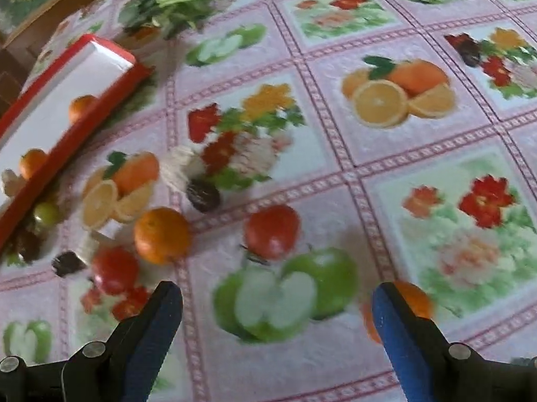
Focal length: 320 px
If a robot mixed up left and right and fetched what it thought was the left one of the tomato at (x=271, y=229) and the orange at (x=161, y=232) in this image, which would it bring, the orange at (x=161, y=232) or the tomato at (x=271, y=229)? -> the tomato
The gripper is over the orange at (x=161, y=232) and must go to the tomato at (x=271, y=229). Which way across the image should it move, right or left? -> right
